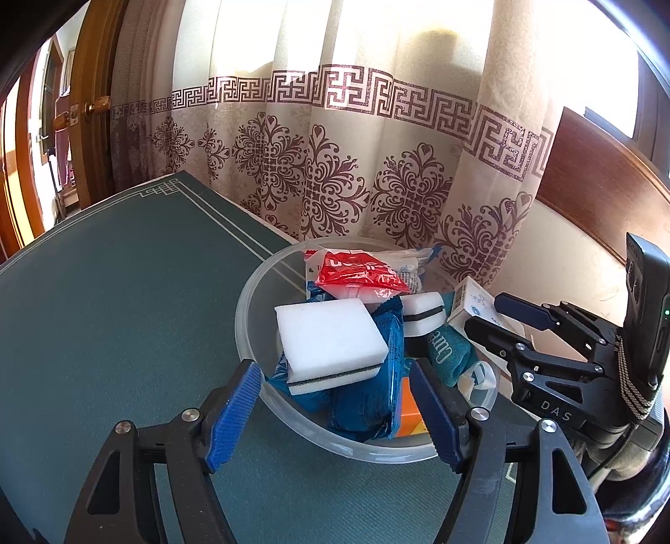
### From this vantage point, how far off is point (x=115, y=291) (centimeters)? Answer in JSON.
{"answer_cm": 19.7}

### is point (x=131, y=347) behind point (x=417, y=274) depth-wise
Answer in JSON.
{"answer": false}

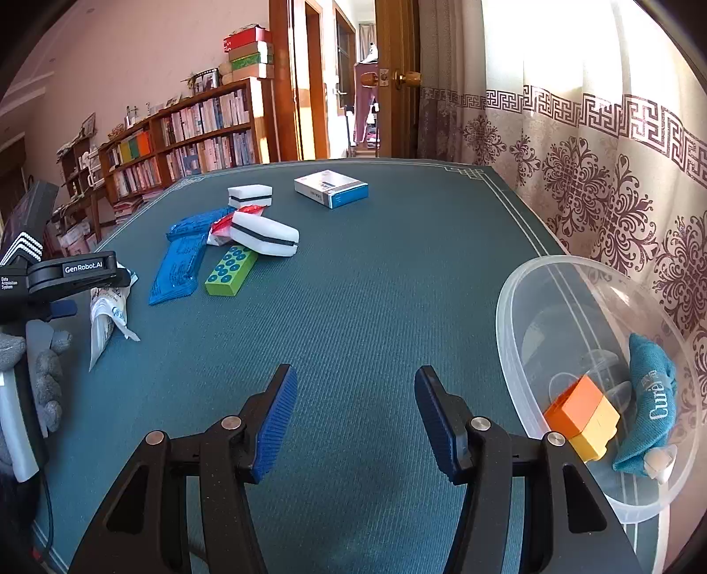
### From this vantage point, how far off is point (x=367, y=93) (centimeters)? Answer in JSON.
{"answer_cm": 211.0}

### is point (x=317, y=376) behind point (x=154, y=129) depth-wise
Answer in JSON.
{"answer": false}

